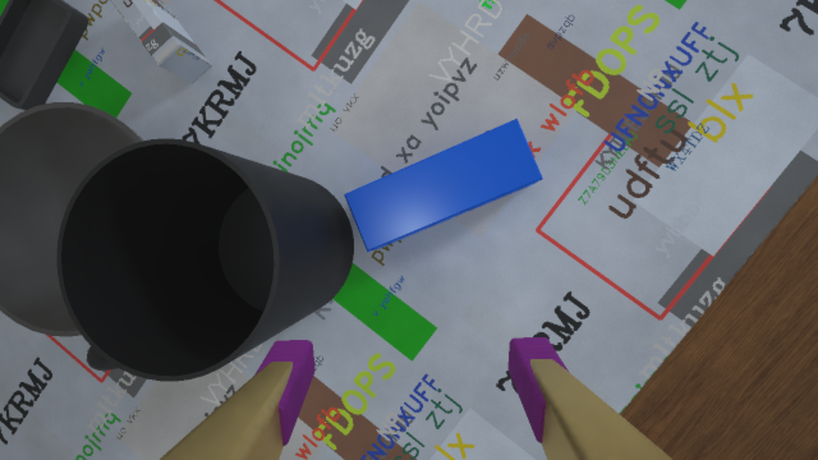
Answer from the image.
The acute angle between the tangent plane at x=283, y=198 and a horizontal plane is 90°.
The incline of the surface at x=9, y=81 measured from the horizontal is 1°.
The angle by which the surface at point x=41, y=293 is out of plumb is 36°.
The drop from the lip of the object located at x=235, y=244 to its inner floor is 10 cm.
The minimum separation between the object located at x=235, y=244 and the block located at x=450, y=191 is 1 cm.
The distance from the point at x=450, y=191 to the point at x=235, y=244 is 14 cm.
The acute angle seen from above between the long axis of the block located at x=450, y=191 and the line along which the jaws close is 22°.
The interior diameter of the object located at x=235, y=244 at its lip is 8 cm.
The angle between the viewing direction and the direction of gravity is 7°.
